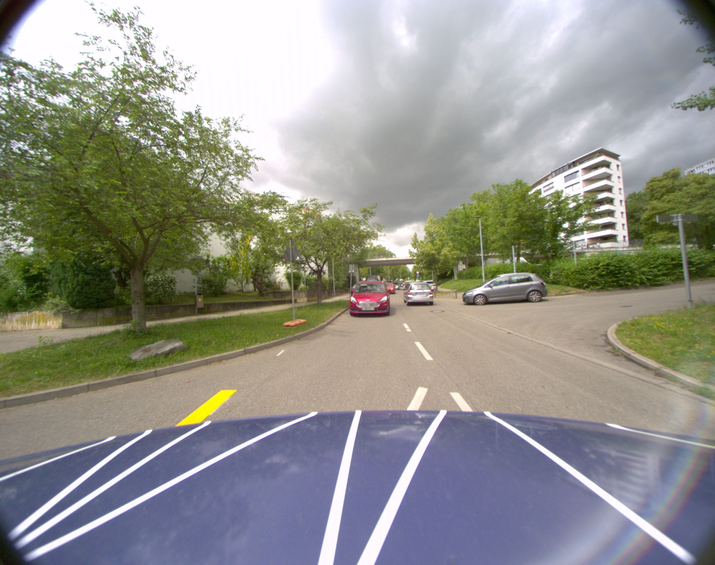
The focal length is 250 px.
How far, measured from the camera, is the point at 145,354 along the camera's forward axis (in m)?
5.24

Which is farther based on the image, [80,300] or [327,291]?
[327,291]

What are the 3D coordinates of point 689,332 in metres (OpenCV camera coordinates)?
(7.11, 1.01, 5.41)

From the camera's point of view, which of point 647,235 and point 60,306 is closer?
point 60,306

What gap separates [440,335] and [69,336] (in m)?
13.3

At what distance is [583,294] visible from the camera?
14.6 meters

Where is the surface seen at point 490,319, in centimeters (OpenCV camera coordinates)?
(541, 140, 1032)

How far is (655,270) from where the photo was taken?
46.4 ft

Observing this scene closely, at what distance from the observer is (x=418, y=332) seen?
340 inches

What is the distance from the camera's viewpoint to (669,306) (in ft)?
30.9

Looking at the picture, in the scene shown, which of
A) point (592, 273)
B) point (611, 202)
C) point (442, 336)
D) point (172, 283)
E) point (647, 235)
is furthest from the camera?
point (611, 202)

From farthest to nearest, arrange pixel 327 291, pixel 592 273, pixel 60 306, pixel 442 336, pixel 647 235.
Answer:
pixel 327 291 > pixel 647 235 > pixel 592 273 > pixel 60 306 > pixel 442 336

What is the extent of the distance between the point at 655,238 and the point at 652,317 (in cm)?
1153

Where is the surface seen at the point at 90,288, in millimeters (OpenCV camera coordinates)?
(-11072, 121, 10370)

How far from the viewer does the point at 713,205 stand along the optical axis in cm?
1331

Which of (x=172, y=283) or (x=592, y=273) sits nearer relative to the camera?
(x=172, y=283)

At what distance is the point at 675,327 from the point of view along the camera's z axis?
599cm

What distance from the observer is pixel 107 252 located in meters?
7.82

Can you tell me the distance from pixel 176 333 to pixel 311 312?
5.74 meters

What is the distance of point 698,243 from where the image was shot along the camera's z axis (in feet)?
49.2

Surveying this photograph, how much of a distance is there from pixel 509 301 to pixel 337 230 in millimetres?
9762

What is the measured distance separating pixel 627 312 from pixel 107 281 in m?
20.9

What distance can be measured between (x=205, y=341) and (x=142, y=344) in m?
1.60
